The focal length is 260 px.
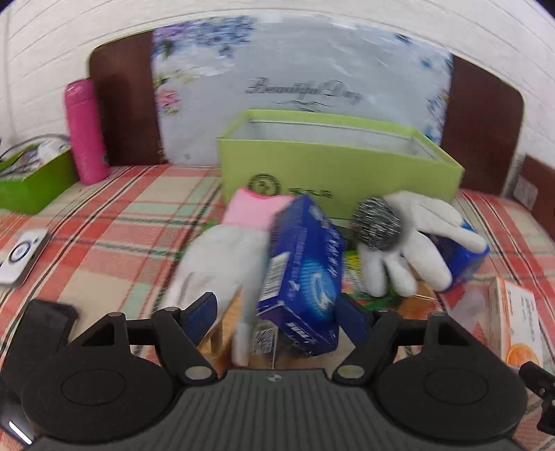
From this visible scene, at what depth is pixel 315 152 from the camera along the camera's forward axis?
9.65 inches

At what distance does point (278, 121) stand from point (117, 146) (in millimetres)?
315

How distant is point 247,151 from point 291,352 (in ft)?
0.627

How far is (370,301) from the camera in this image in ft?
0.601

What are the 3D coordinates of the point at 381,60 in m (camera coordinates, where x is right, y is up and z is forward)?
(0.163, 0.262, 0.298)

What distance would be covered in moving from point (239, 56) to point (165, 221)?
0.862 feet

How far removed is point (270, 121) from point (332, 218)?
7.50 inches

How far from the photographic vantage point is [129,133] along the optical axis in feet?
1.311

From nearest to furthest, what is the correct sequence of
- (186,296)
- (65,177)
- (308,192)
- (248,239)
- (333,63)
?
(186,296)
(248,239)
(308,192)
(333,63)
(65,177)

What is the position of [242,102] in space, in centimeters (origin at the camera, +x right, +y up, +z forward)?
(-4.9, 20.6, 36.0)

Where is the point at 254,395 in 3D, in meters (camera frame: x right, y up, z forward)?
(-0.005, -0.038, 0.052)

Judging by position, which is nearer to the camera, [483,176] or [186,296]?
[186,296]

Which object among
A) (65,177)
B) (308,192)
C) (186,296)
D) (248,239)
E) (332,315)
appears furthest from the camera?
(65,177)

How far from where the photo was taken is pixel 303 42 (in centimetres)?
29.7

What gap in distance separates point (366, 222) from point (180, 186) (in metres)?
0.260

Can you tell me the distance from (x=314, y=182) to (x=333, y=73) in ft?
0.650

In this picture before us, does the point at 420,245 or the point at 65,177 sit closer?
the point at 420,245

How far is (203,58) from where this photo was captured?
0.316m

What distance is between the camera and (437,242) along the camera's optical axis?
0.687ft

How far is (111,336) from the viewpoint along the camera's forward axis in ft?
0.252

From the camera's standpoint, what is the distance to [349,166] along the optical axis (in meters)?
0.250

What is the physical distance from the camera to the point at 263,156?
253 millimetres

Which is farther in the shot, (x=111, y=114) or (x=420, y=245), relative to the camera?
(x=111, y=114)
